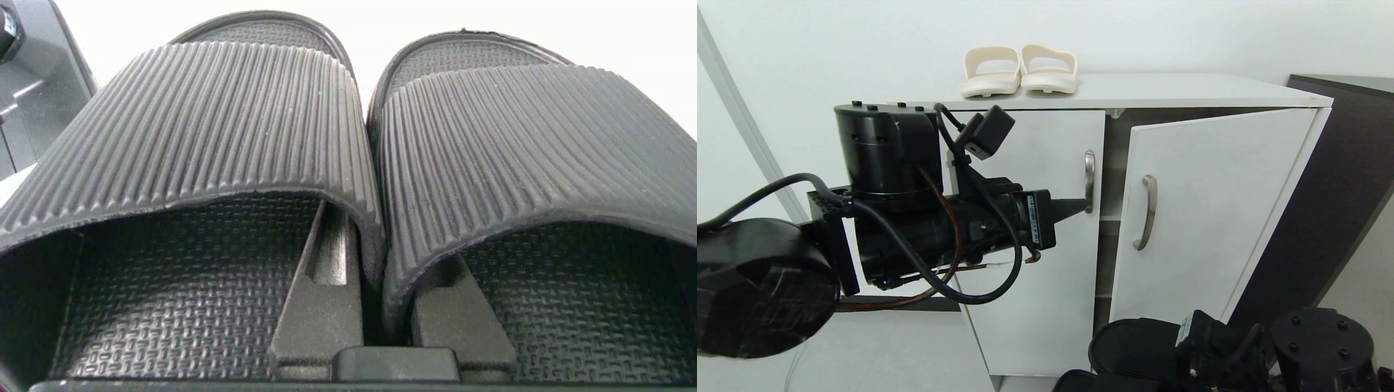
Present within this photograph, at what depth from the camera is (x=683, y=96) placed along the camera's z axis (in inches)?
10.61

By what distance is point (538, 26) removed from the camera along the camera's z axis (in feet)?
1.00

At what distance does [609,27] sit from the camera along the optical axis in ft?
0.98

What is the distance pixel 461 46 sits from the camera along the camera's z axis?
146 millimetres

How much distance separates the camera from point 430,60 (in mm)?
140

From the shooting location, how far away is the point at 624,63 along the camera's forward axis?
11.30 inches
